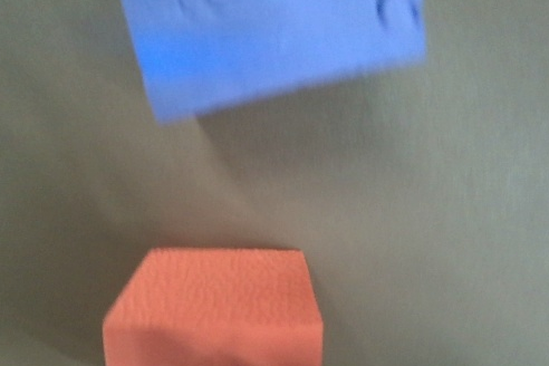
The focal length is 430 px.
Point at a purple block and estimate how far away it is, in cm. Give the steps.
Location: (277, 34)
Opposite edges: (134, 46), (425, 46)
Apparent size = 425 - 134 = 291 px
Real size ≈ 5.9 cm
Distance = focal length × real size / apparent size = 430 × 5.9 / 291 = 8.7 cm
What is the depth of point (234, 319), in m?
0.114
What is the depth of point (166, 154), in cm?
15.3
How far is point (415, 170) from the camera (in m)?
0.151
